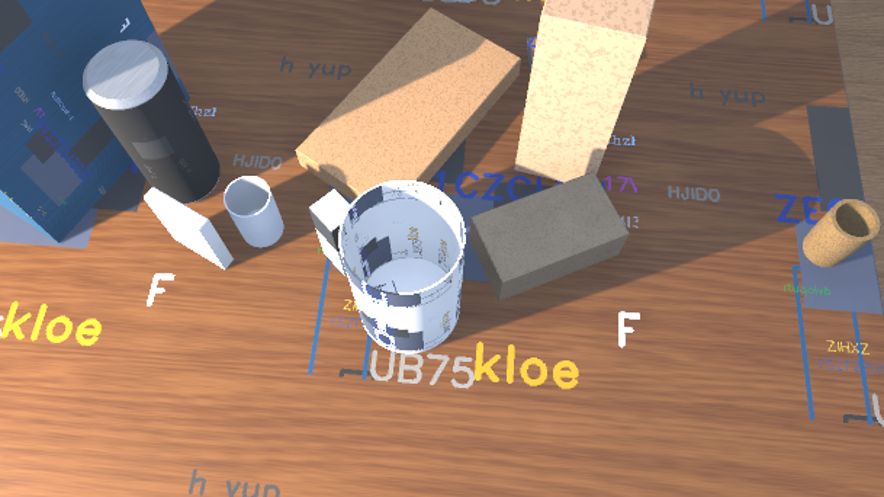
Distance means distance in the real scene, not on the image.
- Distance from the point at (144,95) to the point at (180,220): 0.085 meters
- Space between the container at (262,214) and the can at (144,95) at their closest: 0.035 meters
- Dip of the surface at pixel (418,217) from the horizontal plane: 90°
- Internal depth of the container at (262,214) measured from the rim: 0.047 meters
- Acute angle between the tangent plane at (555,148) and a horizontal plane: 90°
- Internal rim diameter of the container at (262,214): 0.030 meters
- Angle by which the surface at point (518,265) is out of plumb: 89°
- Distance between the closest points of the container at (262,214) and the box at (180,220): 0.016 meters
